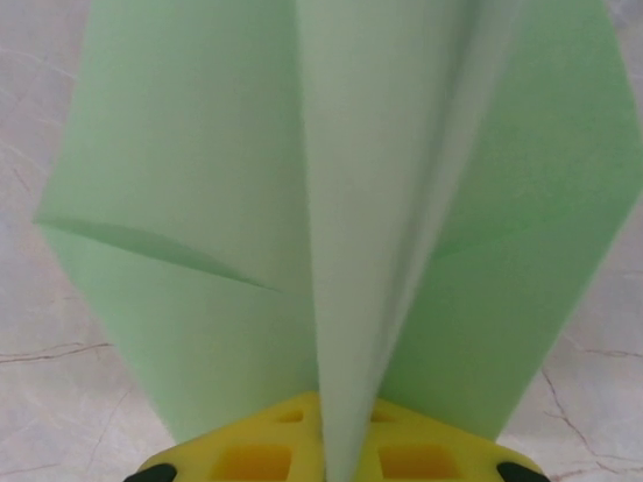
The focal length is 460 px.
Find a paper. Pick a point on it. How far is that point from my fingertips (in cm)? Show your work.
Where the fingertips would meet: at (335, 415), depth: about 9.3 cm
Paper: at (271, 127), depth: about 8.0 cm
Ahead = object depth - fingertip depth = 8.0 - 9.3 = -1.3 cm
Right of the fingertips: about -1.1 cm
Down from the fingertips: about -5.5 cm
Straight-line distance = sqrt(ahead^2 + right^2 + down^2) = sqrt((-1.3)^2 + (-1.1)^2 + (-5.5)^2) = 5.8 cm
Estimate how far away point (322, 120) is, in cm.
8.0
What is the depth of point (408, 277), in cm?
8.6
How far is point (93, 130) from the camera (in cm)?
8.2
